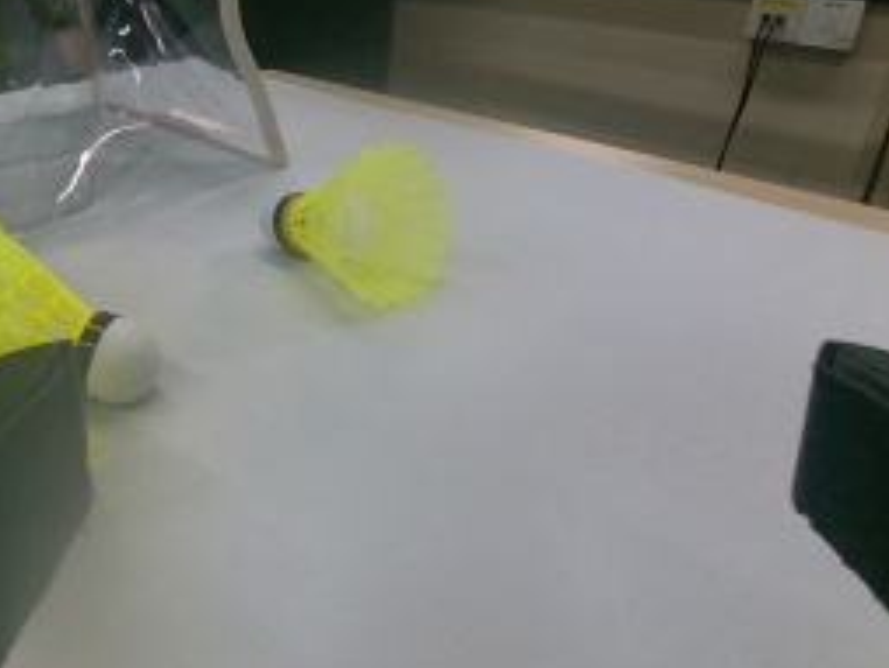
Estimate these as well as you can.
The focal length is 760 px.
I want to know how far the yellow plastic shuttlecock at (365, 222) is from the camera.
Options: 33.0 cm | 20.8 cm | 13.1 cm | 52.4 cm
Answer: 33.0 cm
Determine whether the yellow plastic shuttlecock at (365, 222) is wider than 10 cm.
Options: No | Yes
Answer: No
